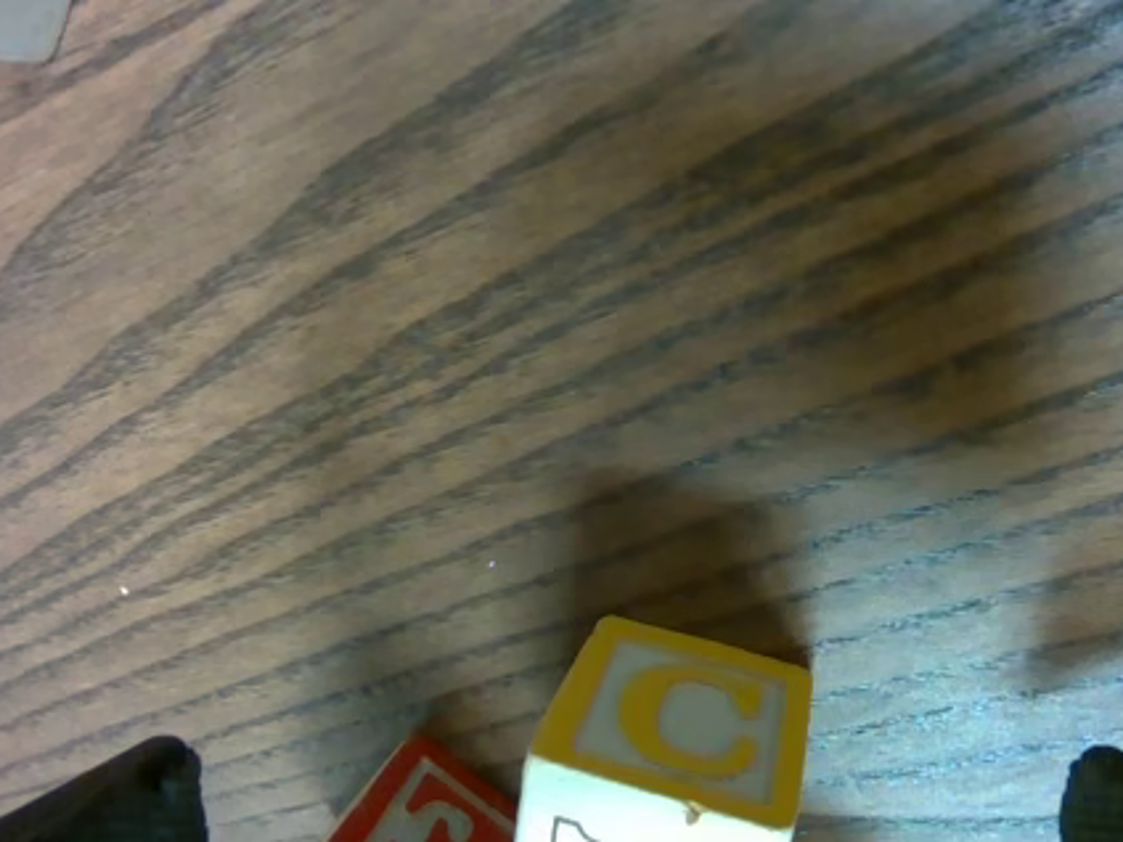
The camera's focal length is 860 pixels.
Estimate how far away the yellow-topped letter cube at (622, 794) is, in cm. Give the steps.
Physical size: about 2.9 cm
Edge pixels: (524, 770), (789, 836)
Size in pixels = sqrt((789 - 524)^2 + (836 - 770)^2) = 273 px
Depth = focal length * physical size / size in pixels = 860 * 2.9 / 273 = 9.1 cm
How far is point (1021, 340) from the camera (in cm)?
9.3
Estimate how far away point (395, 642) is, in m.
0.13
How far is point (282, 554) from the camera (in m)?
0.13
